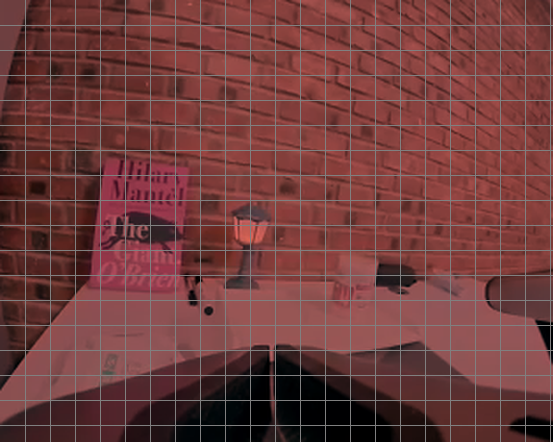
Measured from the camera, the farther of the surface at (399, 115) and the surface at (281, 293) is the surface at (399, 115).
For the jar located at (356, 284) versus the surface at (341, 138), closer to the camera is the jar located at (356, 284).
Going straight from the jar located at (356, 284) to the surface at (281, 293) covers 10.8cm.
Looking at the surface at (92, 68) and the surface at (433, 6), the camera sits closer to the surface at (92, 68).
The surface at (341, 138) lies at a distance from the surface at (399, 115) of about 21.0cm.
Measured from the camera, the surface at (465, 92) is 76.4cm away.
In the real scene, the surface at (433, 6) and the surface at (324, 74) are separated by 55.0cm, point to point.
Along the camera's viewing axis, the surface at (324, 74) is 58.7cm out.
